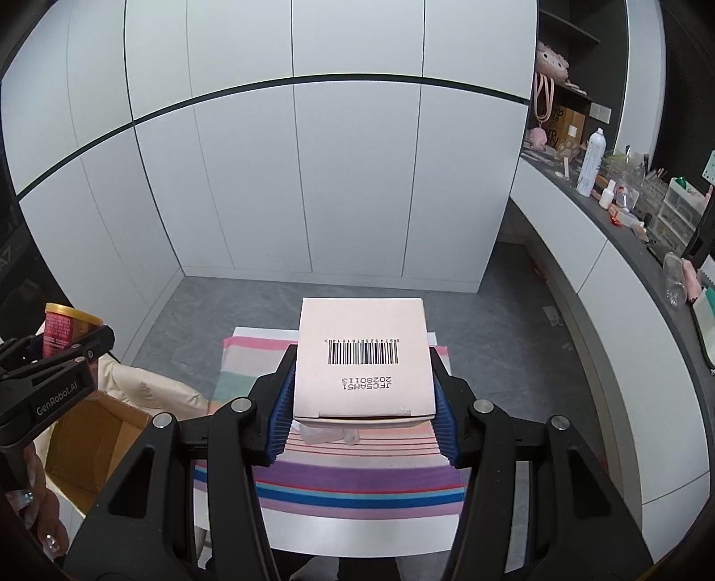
### Where would you grab the cardboard box near (564,118), its right or left side, to pull it in toward the middle of the image?
left

### Should the camera pan right to bring the cardboard box near (564,118) to the centre of the shot?
yes

